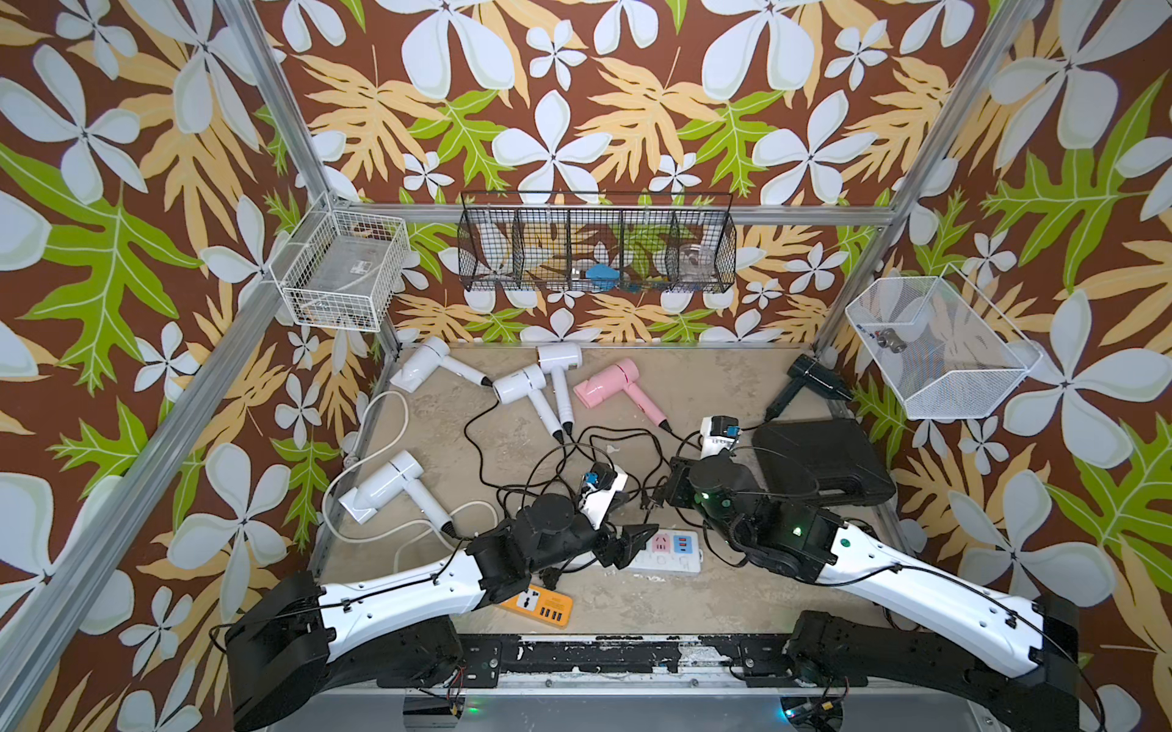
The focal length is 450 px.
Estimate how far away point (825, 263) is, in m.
1.072
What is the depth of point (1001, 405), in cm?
71.4
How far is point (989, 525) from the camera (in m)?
0.737
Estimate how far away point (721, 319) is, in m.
1.211
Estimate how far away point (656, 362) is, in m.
1.198
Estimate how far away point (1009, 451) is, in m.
0.707
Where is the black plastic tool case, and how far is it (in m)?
(819, 464), 0.931 m
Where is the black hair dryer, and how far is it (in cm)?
(806, 369), 111.0 cm
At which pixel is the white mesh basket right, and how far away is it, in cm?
(943, 349), 83.2 cm
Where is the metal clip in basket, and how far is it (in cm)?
(888, 337), 87.4 cm
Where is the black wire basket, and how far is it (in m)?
(640, 243), 0.995 m
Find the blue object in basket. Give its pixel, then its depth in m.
(605, 277), 0.960 m
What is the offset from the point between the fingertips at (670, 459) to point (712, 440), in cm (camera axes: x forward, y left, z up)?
-9.2, -4.3, 4.3
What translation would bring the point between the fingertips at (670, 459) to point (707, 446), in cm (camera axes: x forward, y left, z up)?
-9.9, -3.5, 3.5
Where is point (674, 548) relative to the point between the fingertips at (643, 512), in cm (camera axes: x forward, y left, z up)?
13.0, -7.8, -10.4
